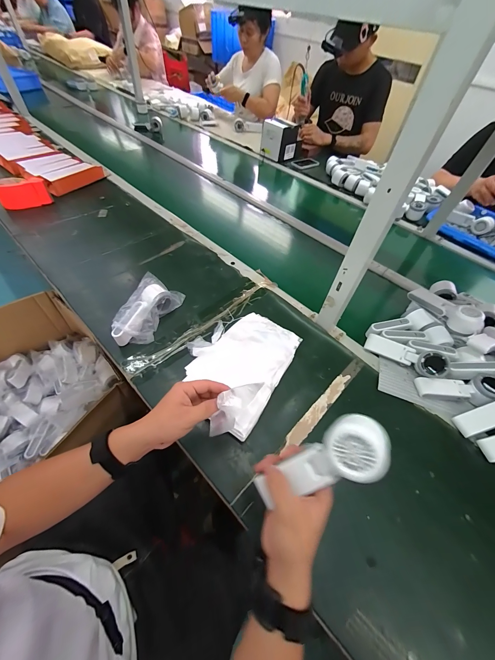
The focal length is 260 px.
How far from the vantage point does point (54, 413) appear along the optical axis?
2.339ft

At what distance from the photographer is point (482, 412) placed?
0.500m

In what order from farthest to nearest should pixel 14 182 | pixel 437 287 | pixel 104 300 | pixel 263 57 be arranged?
pixel 263 57 > pixel 14 182 > pixel 437 287 > pixel 104 300

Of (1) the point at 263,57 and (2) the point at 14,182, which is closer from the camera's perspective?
(2) the point at 14,182

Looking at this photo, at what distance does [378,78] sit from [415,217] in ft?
2.932

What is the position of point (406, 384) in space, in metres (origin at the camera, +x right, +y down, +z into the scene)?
(0.347, 0.119, 0.559)

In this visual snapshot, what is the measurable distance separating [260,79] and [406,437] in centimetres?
201.2

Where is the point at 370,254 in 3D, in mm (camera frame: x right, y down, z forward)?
(222, -136, 465)

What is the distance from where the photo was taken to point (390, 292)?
3.698 ft

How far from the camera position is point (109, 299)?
2.103 ft

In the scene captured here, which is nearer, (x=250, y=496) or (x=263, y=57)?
(x=250, y=496)

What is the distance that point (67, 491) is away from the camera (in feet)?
1.087

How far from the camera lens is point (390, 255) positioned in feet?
3.308

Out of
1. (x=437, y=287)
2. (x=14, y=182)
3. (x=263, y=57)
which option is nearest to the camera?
(x=437, y=287)

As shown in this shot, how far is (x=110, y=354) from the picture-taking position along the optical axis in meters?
0.556

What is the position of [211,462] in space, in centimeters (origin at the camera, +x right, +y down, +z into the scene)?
(-6.5, 24.2, 46.7)

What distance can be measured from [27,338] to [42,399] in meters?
0.215

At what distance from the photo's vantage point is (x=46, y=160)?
0.948 m

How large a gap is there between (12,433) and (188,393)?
66.0 centimetres

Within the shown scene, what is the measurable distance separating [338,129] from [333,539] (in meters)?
1.851

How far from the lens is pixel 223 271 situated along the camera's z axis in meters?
0.739

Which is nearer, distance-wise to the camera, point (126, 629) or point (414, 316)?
point (126, 629)

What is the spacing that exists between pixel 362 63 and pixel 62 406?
1909mm
